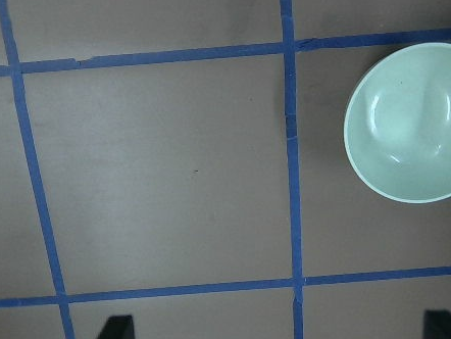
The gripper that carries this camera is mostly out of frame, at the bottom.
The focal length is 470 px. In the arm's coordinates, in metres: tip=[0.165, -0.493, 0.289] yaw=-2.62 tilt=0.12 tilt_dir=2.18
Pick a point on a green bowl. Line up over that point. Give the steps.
Green bowl: at (428, 111)
Going straight down, the gripper lands at: (250, 142)
Error right in the image ≈ 0.165 m
Error up in the image ≈ 0.025 m
Image right, in the arm's axes = (cos(yaw), sin(yaw)) = (cos(-2.62), sin(-2.62)) = (-0.867, -0.498)
Image up, in the arm's axes = (-sin(yaw), cos(yaw)) = (0.498, -0.867)
Move = error right × image right + error up × image up = 0.165 × (-0.867, -0.498) + 0.025 × (0.498, -0.867) = (-0.131, -0.104) m
Target = tip + move = (0.165, -0.493) + (-0.131, -0.104) = (0.034, -0.597) m
Length of the move = √((-0.131)² + (-0.104)²) = 0.167 m
Lined up already (within 0.02 m)? 0.167 ≥ 0.02, so no
